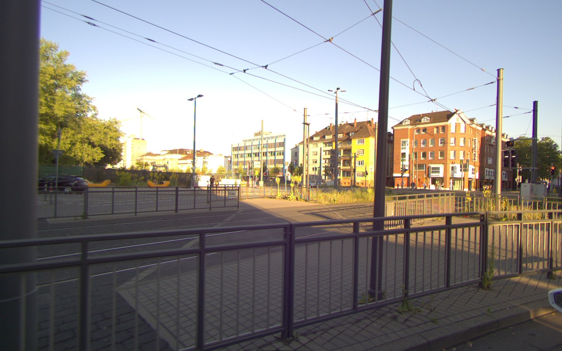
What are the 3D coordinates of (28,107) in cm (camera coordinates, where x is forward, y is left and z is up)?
(208, 184, 49)

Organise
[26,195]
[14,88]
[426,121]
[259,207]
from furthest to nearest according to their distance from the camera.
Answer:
1. [426,121]
2. [259,207]
3. [26,195]
4. [14,88]

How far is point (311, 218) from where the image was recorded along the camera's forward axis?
9744 millimetres

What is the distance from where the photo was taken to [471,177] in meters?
75.5

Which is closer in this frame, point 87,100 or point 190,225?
point 190,225

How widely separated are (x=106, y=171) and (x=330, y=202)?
37960 mm

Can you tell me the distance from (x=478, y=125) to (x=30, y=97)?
96872 millimetres

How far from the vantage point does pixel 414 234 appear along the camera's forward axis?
7.10m

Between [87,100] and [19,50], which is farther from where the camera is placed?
[87,100]

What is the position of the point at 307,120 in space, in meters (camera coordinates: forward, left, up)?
(17.72, -1.51, 3.37)

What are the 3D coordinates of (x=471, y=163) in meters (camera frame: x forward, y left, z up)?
(78.35, -51.35, 3.60)

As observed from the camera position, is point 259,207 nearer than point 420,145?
Yes

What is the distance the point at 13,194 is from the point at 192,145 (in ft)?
86.5

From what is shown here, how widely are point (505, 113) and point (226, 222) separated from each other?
66.5 ft

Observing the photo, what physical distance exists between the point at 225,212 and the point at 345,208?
561cm

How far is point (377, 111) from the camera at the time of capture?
121 inches

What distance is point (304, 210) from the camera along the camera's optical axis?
12075 millimetres

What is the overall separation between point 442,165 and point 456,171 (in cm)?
351

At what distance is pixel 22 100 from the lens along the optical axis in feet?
6.88

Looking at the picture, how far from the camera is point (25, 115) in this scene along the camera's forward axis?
2.12 m

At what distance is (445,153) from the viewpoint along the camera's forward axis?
7398 centimetres

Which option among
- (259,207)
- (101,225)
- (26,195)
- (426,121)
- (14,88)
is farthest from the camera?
(426,121)

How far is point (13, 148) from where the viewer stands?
2.06 metres
